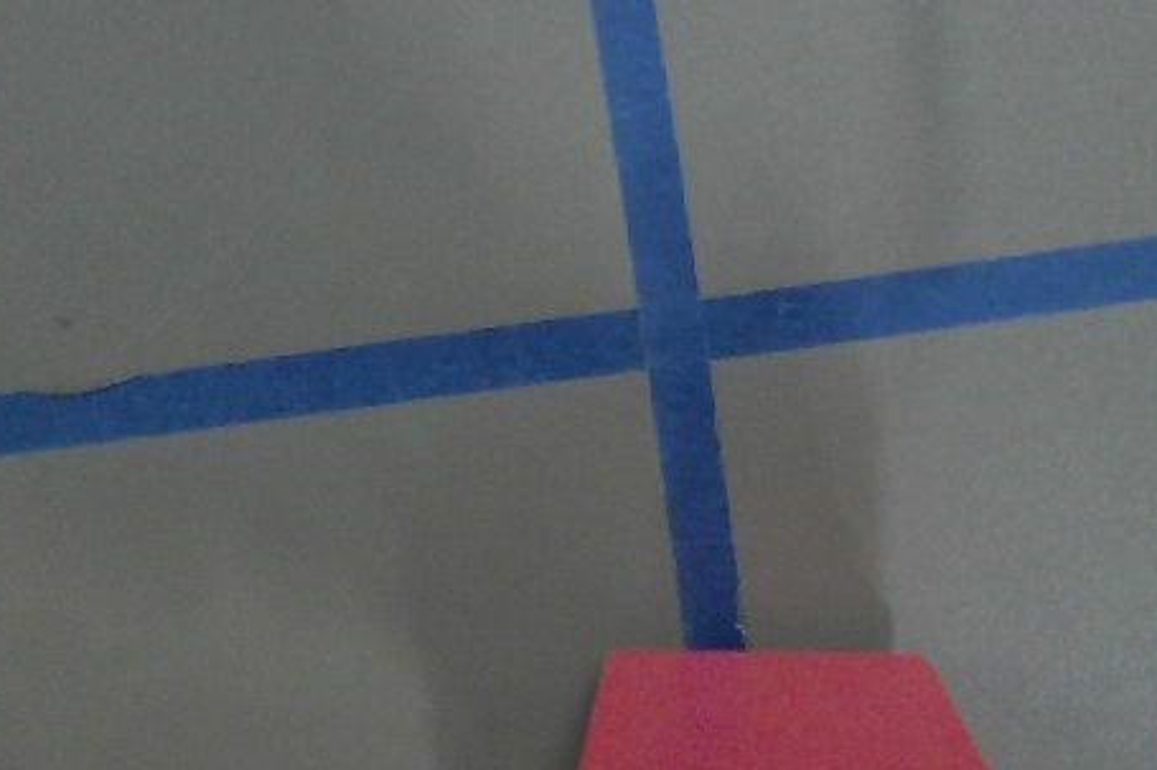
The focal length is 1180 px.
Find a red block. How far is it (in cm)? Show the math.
Position in the image: (794, 735)
Edge pixels: (586, 742), (977, 742)
Size in the image = 977 - 586 = 391 px
Physical size ≈ 5.1 cm
Distance = focal length · physical size / size in the image = 1180 · 5.1 / 391 = 15.4 cm
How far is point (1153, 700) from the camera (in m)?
0.193
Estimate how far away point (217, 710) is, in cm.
19.4
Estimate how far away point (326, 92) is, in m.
0.190
